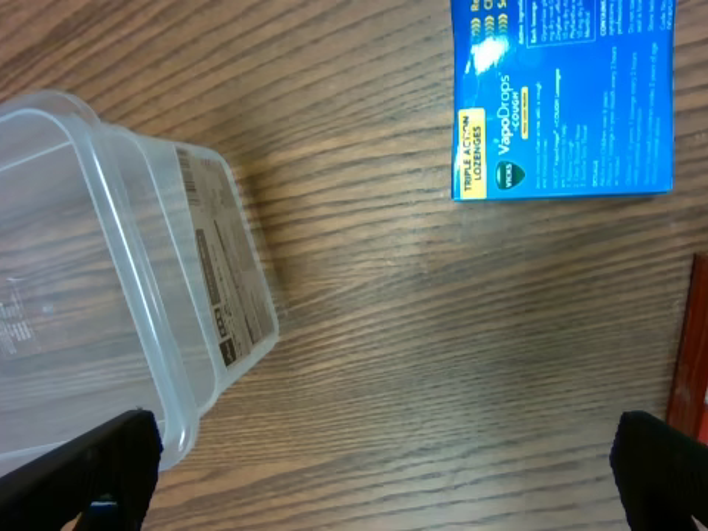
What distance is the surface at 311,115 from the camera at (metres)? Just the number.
0.233
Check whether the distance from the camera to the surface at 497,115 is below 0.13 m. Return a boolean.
false
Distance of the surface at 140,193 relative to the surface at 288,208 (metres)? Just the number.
0.092
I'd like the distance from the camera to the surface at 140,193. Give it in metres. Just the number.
0.162
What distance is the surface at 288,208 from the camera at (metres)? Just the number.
0.245
